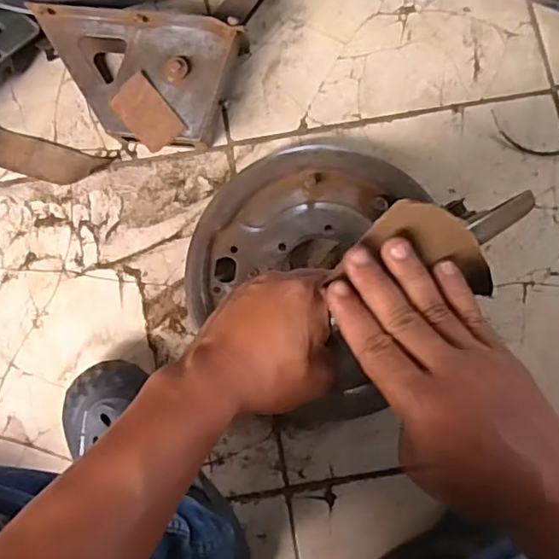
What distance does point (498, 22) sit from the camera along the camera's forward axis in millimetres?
703

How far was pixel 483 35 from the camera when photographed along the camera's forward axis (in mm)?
702

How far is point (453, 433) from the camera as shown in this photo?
0.295 metres

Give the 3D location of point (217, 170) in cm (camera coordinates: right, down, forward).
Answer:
(-7.7, -13.5, 68.6)

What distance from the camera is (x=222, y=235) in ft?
2.135

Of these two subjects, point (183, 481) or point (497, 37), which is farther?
point (497, 37)

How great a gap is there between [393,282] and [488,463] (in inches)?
4.07

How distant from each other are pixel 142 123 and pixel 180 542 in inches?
16.68

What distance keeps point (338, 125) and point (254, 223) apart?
164 millimetres

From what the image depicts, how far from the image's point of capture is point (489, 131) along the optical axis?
69.2 cm

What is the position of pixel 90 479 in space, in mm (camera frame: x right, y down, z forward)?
(-91, 95, 277)

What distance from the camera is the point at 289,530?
2.097 feet

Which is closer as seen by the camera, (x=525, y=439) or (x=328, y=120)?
(x=525, y=439)

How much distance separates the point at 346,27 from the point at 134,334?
1.505 ft

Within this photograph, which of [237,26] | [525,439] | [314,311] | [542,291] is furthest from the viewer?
[542,291]

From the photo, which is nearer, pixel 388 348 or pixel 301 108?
pixel 388 348

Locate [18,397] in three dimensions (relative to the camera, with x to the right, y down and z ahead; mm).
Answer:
(-299, 133, 647)

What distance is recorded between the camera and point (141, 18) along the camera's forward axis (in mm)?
606

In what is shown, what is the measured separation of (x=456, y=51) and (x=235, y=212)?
1.126 feet

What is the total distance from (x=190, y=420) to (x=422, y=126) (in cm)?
52.2

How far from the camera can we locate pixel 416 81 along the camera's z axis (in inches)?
27.35

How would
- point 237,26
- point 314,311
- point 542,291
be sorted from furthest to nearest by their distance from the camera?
point 542,291 → point 237,26 → point 314,311

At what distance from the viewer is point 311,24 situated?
698 mm
